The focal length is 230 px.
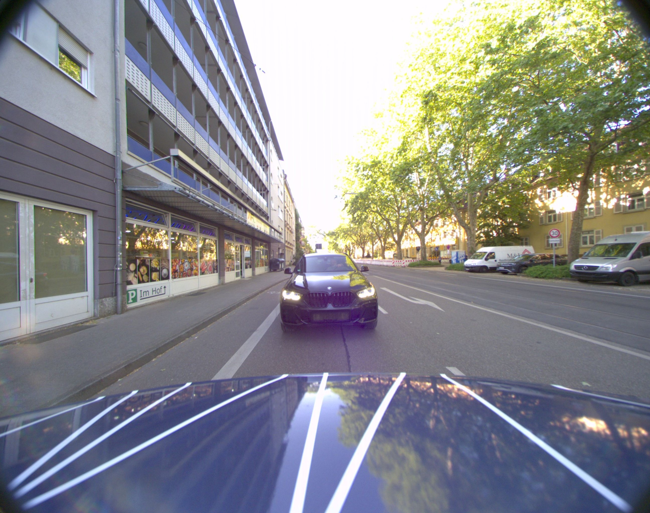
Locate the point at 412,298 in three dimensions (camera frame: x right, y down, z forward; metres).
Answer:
(3.31, 1.53, 8.77)

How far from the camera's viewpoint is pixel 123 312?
19.4ft

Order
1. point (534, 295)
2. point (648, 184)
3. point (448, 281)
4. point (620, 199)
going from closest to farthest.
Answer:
1. point (534, 295)
2. point (448, 281)
3. point (648, 184)
4. point (620, 199)

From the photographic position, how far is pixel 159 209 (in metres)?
7.30

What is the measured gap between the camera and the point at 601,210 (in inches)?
878

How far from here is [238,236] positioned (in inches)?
594

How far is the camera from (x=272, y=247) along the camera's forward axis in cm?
2622

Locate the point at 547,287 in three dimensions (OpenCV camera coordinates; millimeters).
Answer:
(10607, 1384, 10949)

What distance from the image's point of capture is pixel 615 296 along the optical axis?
27.8ft

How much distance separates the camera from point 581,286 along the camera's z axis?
12072 mm

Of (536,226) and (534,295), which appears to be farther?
(536,226)

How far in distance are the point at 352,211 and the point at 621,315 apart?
3731cm

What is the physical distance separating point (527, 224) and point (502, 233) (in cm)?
290

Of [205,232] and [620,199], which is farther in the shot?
[620,199]

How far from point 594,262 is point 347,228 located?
205 feet

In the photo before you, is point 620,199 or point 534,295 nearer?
point 534,295

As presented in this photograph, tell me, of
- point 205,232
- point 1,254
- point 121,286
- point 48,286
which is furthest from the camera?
point 205,232

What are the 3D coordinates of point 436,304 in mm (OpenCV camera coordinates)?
(3672, 1532, 7615)

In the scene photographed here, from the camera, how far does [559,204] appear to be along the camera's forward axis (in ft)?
86.1

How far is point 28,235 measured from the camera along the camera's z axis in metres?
4.07

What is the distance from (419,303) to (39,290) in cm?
928

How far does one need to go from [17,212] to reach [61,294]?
1.67 m

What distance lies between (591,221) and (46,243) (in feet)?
123
